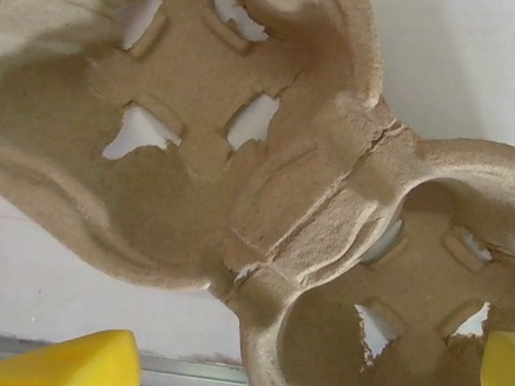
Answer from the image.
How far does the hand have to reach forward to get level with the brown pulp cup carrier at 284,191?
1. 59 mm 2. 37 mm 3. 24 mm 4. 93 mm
2.

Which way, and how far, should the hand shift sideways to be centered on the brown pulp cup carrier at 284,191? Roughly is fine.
7 mm left

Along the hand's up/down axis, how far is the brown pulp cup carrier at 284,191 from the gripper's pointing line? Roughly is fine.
19 mm up

